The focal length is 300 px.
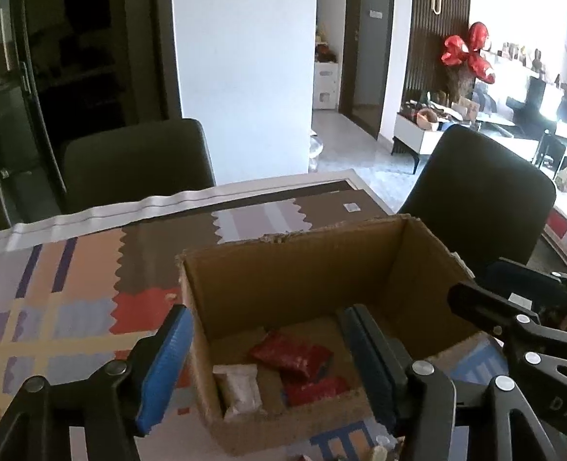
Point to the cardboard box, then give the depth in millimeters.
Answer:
[321, 292], 322 millimeters

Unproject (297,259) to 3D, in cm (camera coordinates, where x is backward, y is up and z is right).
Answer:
(-27.6, -2.6, 1.3)

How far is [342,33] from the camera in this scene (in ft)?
9.213

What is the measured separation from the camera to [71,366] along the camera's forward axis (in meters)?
0.278

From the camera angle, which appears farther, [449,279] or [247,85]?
[247,85]

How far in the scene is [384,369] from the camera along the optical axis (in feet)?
0.267

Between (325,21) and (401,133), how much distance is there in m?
2.021

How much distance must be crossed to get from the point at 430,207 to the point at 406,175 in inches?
64.23

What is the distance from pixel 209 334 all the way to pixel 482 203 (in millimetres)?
680

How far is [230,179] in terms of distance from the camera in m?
1.434

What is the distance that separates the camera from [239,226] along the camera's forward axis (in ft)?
1.663

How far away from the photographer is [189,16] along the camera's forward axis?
2.993 feet

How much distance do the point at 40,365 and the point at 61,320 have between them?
8.0 centimetres

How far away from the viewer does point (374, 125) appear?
2.870 m

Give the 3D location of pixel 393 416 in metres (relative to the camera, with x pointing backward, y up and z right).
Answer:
(-0.066, -0.050, 0.031)

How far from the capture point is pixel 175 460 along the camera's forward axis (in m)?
0.218

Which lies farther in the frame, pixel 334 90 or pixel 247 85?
pixel 334 90

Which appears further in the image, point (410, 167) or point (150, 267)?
point (410, 167)
